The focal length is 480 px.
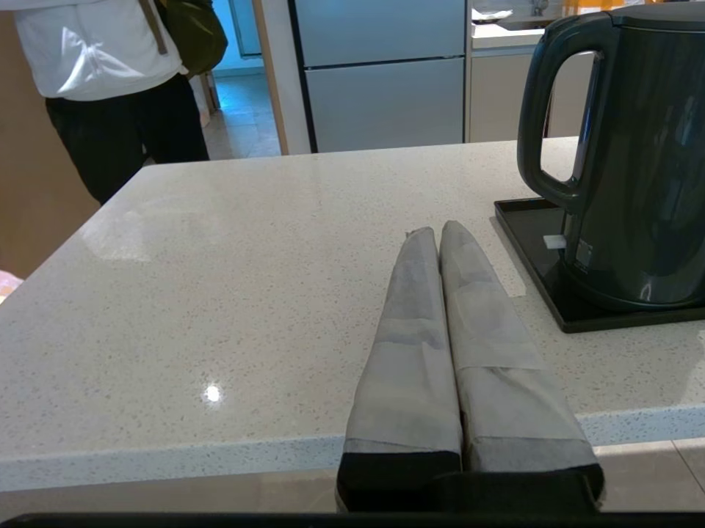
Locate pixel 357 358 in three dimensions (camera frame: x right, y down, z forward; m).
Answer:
(0.006, 0.082, 0.415)

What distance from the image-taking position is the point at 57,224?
2329 millimetres

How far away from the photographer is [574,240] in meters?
0.43

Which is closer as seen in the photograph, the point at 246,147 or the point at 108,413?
the point at 108,413

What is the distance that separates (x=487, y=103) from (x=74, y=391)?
6.686ft

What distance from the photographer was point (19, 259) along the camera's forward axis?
6.959 feet

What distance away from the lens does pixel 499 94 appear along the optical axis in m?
2.06

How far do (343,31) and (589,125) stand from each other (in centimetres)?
172.9

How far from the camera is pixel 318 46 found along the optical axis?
76.10 inches

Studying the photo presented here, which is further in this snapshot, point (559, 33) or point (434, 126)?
point (434, 126)

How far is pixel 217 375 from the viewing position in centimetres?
41.8

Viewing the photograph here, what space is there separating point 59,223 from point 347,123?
4.677ft

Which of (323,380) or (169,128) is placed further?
(169,128)

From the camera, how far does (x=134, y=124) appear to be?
1.58 m

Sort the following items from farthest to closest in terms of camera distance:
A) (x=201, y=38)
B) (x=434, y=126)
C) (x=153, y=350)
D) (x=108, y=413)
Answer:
(x=434, y=126)
(x=201, y=38)
(x=153, y=350)
(x=108, y=413)

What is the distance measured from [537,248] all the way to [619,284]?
0.393 feet

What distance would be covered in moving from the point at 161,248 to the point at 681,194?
1.847ft

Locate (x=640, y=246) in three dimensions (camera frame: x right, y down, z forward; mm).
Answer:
(245, -15, 382)

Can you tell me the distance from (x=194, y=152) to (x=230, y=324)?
1.40m

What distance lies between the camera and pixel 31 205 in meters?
2.19

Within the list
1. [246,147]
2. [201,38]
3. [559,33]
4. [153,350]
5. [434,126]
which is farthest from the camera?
[246,147]

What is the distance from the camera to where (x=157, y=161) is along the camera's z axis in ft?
5.51

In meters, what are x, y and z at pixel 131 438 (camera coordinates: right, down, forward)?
(-0.166, 0.133, 0.375)
